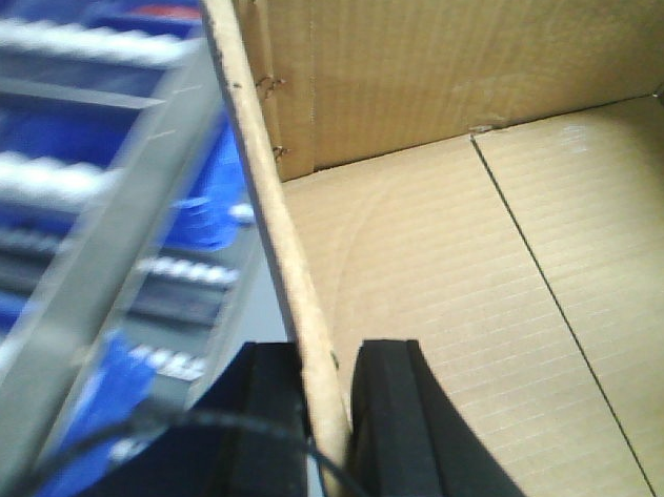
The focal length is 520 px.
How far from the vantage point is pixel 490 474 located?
7.1 centimetres

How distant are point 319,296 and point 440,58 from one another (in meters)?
0.150

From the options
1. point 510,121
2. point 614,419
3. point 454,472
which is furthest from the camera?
point 510,121

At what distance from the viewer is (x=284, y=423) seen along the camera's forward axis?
83 millimetres

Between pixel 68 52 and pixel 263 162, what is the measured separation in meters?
0.429

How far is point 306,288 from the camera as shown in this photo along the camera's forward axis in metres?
0.105

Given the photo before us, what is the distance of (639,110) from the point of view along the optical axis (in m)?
0.375

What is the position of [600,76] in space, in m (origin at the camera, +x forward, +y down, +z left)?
(0.344, -0.114, -0.177)

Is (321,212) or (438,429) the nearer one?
(438,429)

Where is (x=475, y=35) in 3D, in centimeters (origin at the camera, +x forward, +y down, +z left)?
(27.3, -11.3, -7.6)

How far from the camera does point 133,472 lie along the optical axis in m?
0.067

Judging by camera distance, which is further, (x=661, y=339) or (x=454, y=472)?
(x=661, y=339)

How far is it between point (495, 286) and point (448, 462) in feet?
0.807

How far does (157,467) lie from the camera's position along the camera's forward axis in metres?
0.068

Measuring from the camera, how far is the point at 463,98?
0.313 meters

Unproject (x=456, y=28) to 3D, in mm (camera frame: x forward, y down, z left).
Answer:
(265, -113, -64)

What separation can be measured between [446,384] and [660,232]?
17.3 centimetres

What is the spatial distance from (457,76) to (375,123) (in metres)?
0.054

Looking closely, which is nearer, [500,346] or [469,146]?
[500,346]

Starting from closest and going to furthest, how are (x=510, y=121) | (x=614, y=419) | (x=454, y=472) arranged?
(x=454, y=472) → (x=614, y=419) → (x=510, y=121)

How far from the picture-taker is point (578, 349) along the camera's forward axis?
0.304 m

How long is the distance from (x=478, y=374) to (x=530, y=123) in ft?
0.571

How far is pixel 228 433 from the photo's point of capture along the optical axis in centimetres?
7.5
